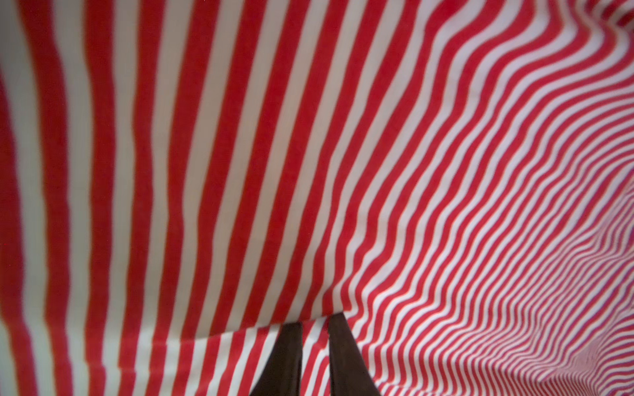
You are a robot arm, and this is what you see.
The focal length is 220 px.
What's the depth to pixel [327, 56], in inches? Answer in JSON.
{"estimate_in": 2.5}

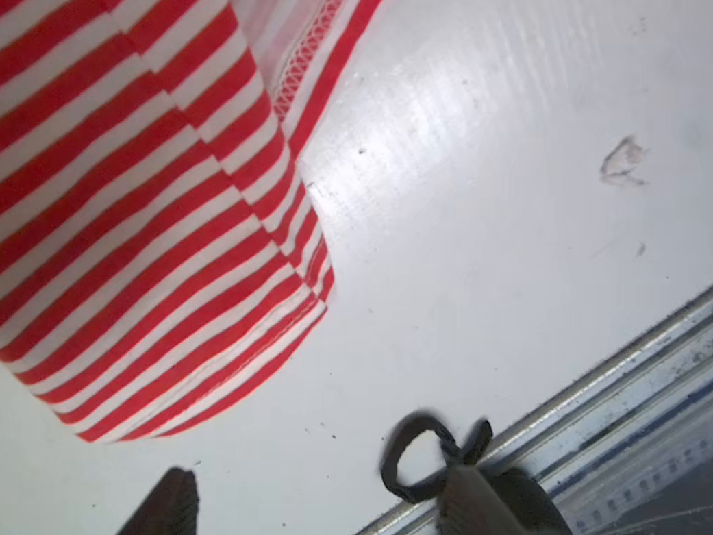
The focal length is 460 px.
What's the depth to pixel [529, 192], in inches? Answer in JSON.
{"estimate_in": 6.8}

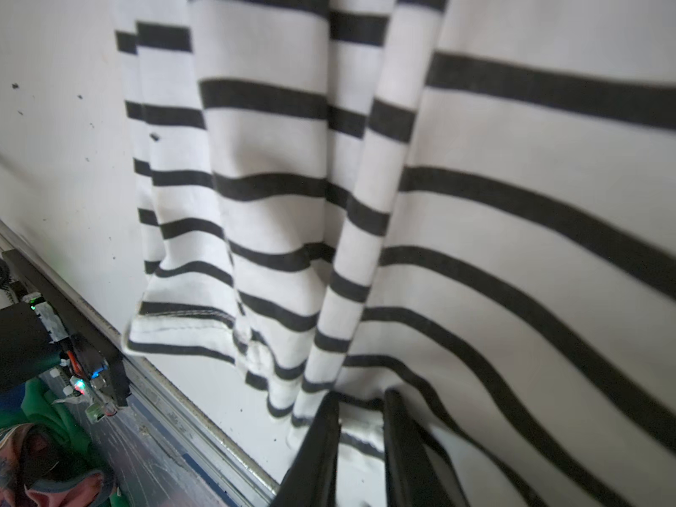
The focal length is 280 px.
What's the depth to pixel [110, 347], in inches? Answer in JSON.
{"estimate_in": 9.8}

